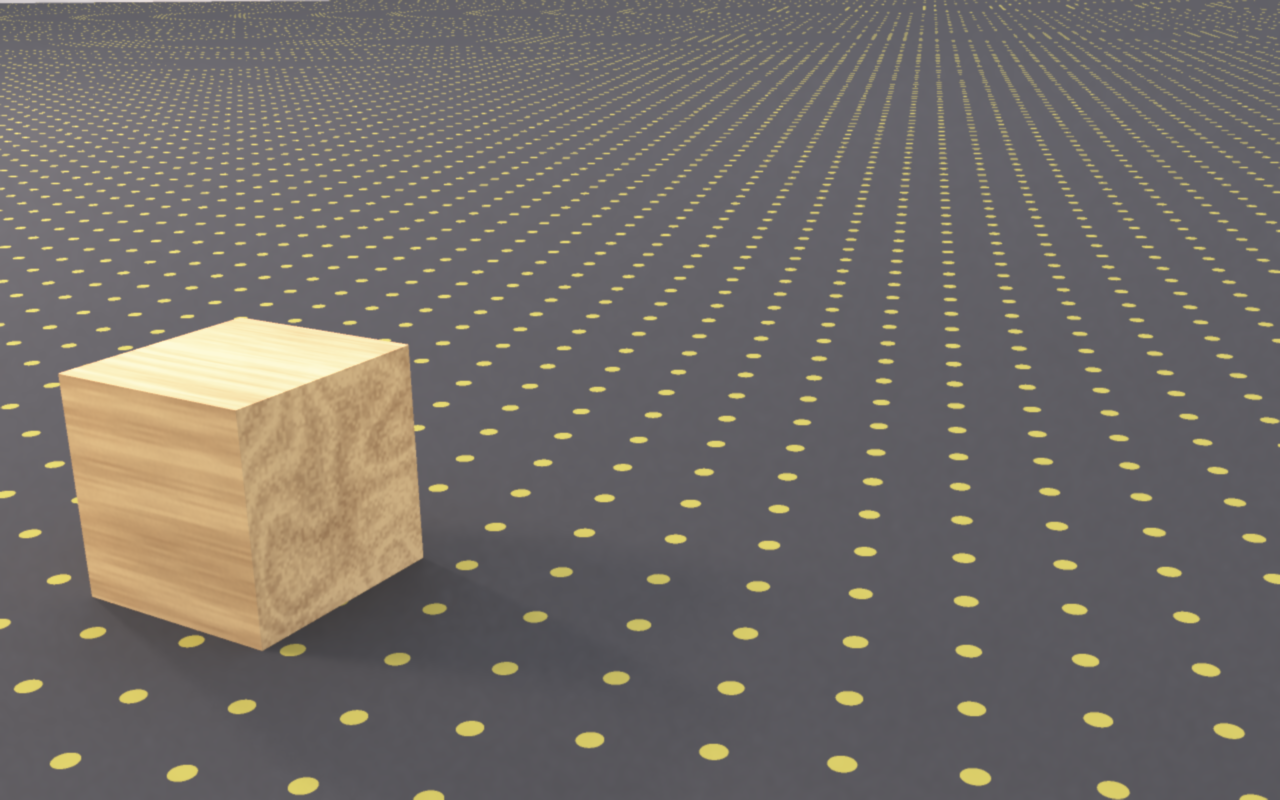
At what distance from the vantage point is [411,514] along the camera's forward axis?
0.253 m

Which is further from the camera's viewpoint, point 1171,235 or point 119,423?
point 1171,235

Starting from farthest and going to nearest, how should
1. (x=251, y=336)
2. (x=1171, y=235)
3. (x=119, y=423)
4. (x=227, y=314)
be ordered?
(x=1171, y=235), (x=227, y=314), (x=251, y=336), (x=119, y=423)

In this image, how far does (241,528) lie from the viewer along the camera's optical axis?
218 millimetres

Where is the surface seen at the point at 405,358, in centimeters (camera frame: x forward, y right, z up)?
(24.5, -4.1, 0.7)

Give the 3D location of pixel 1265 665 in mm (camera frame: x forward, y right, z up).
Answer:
(215, 97, -41)

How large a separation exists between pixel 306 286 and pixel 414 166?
0.869ft

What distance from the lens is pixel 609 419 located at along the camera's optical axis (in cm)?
33.1

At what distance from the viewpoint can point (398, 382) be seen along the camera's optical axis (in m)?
0.244

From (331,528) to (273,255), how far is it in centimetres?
30.1

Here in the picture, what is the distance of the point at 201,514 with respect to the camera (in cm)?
22.3

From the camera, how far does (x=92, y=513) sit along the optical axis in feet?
0.779

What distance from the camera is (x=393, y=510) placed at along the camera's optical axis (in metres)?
0.248

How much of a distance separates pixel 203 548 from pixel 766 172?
1.622 feet

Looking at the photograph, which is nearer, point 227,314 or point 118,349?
point 118,349

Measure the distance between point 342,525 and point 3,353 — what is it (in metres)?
0.206

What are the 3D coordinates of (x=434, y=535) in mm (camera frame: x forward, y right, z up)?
(267, -39, -26)

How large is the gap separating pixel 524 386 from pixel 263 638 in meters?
0.142

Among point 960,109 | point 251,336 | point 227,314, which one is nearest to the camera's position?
point 251,336

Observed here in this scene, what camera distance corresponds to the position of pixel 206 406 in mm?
215

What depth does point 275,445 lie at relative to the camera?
0.220 meters

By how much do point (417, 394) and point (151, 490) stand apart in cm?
12.8

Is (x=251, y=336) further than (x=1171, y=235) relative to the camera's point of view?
No
